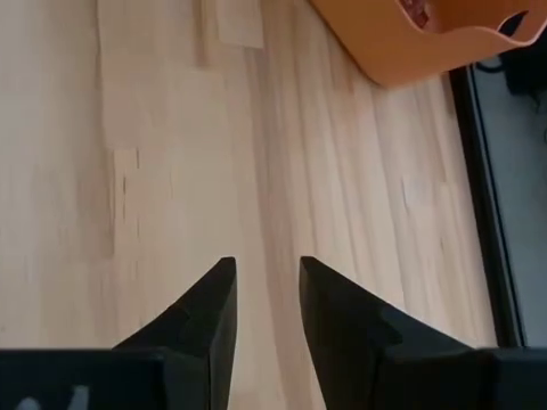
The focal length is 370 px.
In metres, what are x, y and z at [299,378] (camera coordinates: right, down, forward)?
(0.019, 0.135, 0.289)

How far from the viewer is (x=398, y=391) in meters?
0.058

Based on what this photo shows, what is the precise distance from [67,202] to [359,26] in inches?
10.99

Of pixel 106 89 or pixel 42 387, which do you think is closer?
pixel 42 387

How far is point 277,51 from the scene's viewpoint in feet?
1.069

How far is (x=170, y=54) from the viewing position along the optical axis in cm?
27.2

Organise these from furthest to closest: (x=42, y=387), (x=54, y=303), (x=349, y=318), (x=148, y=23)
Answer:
(x=148, y=23) > (x=54, y=303) > (x=349, y=318) > (x=42, y=387)

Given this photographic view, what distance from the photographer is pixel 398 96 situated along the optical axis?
1.313 ft

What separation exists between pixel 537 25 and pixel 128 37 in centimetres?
32.3

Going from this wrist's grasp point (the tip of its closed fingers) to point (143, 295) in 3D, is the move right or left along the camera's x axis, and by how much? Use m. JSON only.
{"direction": "left", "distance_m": 0.086}

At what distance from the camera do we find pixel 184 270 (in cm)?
25.4

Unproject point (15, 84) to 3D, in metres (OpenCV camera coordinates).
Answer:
(-0.161, -0.075, 0.214)

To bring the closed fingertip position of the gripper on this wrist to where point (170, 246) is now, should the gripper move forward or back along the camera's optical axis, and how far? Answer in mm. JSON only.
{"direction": "forward", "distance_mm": 141}

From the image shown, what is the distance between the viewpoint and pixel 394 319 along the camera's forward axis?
2.78 inches

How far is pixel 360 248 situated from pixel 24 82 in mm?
290

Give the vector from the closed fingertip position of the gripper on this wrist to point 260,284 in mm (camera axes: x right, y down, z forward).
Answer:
(-10, 41, 174)

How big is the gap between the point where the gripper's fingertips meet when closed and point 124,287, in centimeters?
15.9

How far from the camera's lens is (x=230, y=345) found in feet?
0.282

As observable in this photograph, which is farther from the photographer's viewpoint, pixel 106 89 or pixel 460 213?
pixel 460 213

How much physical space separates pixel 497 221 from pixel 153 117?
384 mm

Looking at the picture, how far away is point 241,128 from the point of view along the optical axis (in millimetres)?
295

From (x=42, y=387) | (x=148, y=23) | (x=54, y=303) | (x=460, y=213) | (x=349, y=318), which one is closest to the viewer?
(x=42, y=387)

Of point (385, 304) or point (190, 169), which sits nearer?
point (385, 304)

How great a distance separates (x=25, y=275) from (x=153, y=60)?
17.0 cm

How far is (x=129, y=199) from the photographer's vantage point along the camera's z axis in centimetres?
24.1

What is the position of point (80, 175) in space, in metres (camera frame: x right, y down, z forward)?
(-0.125, -0.019, 0.227)

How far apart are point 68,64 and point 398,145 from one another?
306 mm
